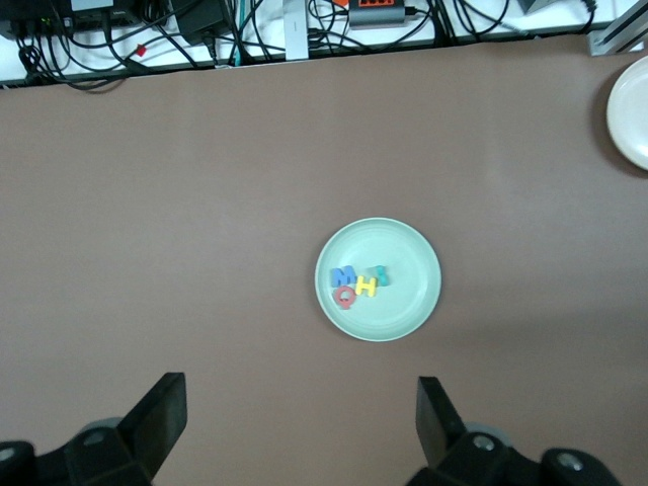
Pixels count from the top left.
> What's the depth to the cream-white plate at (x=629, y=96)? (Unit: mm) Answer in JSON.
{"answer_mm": 640}
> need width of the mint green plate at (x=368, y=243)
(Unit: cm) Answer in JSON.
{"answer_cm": 20.2}
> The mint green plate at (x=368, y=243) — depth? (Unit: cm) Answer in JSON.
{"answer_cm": 65.5}
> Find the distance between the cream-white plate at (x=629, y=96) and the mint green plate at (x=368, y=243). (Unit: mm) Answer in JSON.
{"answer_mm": 492}
